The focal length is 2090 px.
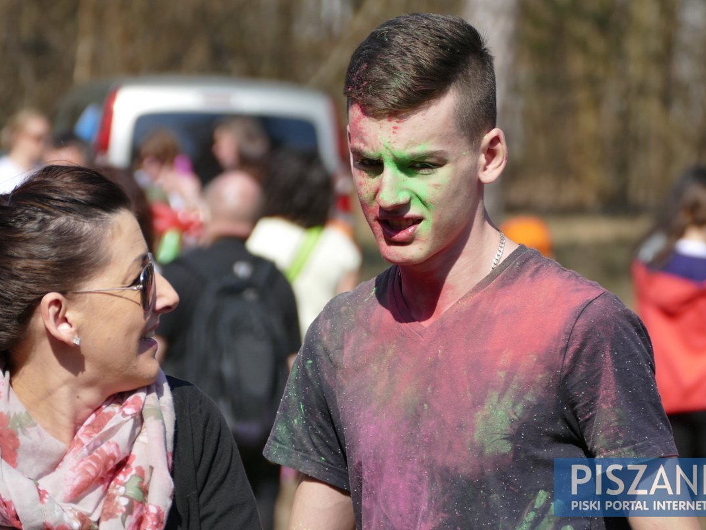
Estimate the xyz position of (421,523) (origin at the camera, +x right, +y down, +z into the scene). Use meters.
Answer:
(0.14, 0.52, 4.18)

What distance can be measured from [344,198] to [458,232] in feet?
36.2

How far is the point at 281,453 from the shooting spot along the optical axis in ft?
15.5

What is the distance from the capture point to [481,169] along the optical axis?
432 cm

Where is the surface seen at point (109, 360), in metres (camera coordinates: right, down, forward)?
(-0.56, 0.22, 4.79)

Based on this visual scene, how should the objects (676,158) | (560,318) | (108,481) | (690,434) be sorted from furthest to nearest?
1. (676,158)
2. (690,434)
3. (108,481)
4. (560,318)

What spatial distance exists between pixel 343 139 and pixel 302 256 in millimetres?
5356

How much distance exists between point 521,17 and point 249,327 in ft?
91.1

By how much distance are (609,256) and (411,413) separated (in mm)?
28675

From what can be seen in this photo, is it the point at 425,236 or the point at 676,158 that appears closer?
the point at 425,236

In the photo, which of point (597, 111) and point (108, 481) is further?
point (597, 111)

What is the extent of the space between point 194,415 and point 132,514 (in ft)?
1.48

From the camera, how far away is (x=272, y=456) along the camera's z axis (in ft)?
15.6

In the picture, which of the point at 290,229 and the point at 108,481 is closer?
the point at 108,481

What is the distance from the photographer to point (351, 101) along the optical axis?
4387 millimetres

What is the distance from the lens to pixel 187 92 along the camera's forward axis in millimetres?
15236

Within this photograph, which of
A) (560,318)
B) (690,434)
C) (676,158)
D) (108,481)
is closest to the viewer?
(560,318)

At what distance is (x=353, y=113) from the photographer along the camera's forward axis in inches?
172

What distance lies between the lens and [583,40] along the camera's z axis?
1569 inches

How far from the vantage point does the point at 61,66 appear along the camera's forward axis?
34.6 meters

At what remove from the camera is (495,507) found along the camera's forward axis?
4.07m

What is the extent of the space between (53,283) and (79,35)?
97.1 feet

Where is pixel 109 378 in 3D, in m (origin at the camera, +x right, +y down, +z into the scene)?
(-0.56, 0.26, 4.84)
